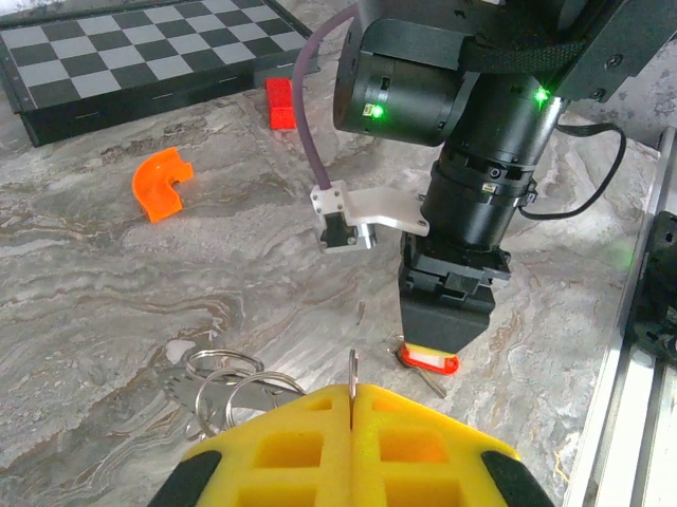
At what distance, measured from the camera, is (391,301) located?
0.37 meters

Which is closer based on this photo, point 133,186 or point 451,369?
point 451,369

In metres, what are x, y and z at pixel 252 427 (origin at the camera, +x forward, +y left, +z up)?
(0.071, 0.016, -0.030)

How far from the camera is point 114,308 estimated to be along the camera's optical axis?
33.1 cm

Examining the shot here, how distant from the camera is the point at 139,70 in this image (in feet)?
1.50

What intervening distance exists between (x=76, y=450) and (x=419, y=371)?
247 mm

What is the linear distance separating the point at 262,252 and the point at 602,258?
349 mm

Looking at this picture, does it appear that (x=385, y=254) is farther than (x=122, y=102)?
No

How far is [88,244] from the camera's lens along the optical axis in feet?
1.19

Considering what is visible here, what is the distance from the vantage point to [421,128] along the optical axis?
216mm

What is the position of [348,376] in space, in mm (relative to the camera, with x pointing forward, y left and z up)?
(314, -4, -93)

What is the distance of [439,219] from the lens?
0.817 feet

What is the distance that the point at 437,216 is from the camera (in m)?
0.25

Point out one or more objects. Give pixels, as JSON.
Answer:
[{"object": "keyring", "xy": [352, 372]}]

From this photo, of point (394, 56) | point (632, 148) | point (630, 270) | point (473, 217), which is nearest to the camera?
point (394, 56)

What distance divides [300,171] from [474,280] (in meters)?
0.26

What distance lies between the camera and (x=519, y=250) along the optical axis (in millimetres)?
423

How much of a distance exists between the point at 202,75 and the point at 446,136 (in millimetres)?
362
